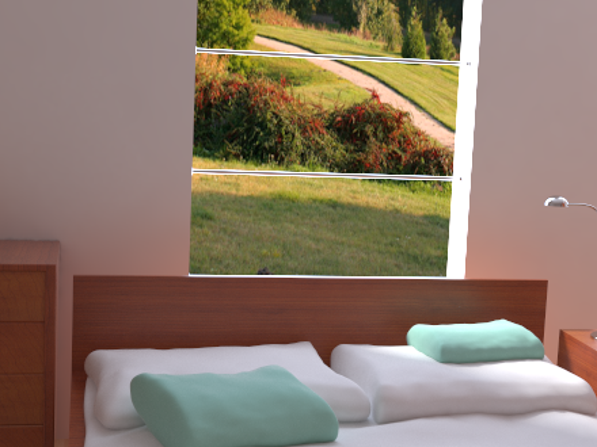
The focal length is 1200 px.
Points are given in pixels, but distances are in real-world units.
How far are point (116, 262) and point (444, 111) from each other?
265cm

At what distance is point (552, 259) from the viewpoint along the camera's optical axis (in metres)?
3.94

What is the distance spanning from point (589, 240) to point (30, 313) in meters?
1.83

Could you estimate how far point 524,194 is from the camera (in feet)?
12.8

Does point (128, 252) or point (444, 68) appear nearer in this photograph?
point (128, 252)

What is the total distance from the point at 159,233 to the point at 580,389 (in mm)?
1359

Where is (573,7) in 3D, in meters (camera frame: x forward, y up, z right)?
(3.83, 0.69, 0.88)

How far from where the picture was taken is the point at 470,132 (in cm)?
386

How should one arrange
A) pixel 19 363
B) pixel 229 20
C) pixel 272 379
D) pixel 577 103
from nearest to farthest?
1. pixel 272 379
2. pixel 19 363
3. pixel 577 103
4. pixel 229 20

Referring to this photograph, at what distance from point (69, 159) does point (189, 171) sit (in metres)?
0.36

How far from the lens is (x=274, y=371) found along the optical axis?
296cm

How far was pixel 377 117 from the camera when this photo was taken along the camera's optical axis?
5.90m

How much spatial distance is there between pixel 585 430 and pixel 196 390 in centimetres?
97

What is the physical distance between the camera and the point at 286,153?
231 inches

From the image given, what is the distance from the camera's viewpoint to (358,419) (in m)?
3.03

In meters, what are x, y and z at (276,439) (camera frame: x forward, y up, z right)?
(2.74, -0.49, -0.05)

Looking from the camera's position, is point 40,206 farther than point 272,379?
Yes

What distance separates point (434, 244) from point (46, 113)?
2.84 m

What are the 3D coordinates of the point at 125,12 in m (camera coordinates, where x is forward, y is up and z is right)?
(3.59, 0.63, -0.51)

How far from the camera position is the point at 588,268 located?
3.96m

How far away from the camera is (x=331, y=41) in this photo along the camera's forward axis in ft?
19.1

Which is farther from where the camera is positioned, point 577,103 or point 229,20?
point 229,20

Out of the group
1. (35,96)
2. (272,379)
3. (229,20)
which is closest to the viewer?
(272,379)
